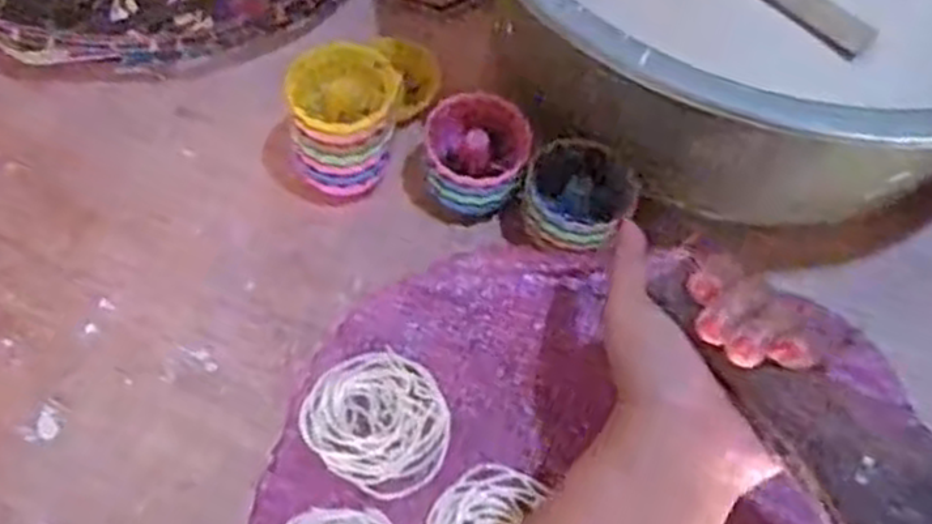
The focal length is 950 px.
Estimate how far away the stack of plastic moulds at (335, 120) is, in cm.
57.2
